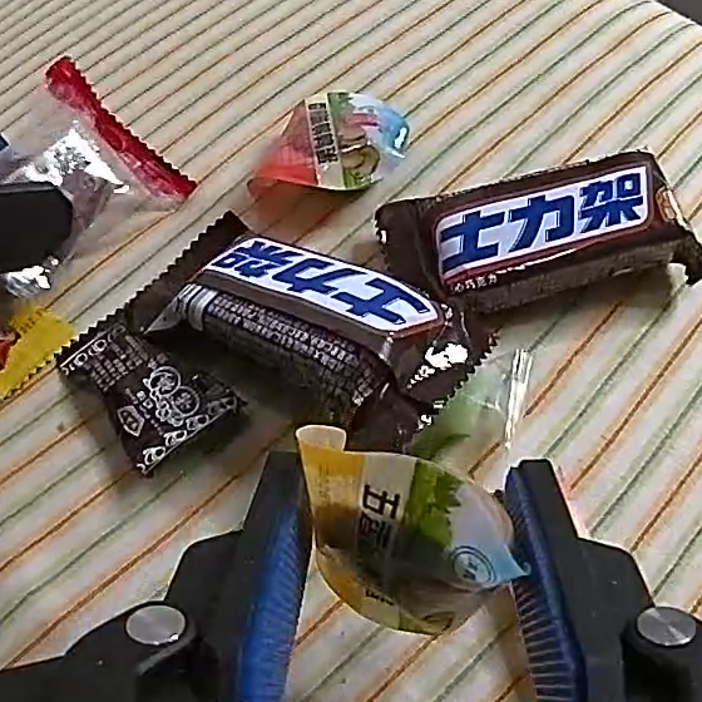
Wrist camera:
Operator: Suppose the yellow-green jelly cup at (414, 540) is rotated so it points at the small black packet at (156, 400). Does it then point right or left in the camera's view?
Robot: left
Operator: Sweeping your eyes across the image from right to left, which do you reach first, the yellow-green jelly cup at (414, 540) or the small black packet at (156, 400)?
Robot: the yellow-green jelly cup
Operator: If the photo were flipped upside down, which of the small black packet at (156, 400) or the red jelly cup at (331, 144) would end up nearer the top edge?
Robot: the small black packet
